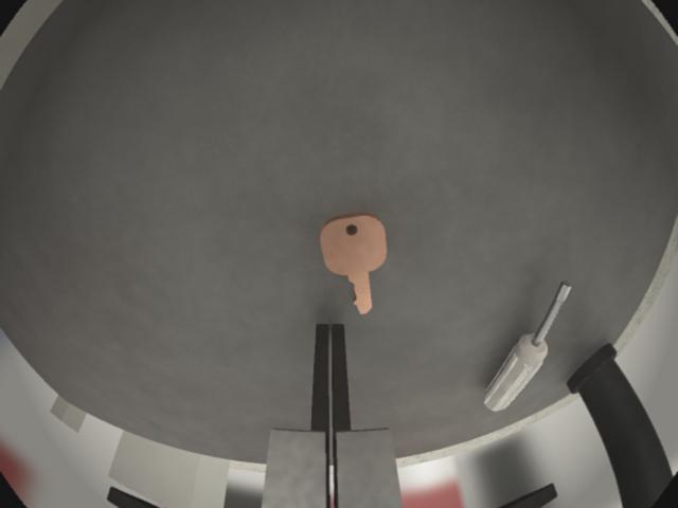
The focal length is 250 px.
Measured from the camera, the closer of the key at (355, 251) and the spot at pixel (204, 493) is the key at (355, 251).
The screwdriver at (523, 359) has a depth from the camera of 12 cm.
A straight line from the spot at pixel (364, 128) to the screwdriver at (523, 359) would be 15 cm long.
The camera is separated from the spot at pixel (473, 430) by 23 cm.
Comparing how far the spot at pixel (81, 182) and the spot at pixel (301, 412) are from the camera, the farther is the spot at pixel (301, 412).
